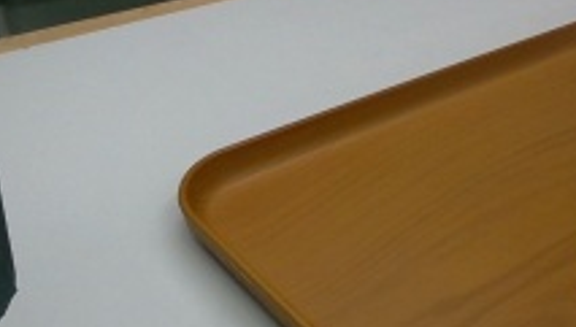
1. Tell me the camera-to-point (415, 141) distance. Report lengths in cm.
26.3
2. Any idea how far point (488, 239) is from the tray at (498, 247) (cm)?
0.5
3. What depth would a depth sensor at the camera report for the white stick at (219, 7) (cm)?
no white stick visible
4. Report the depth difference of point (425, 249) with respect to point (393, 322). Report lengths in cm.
2.8
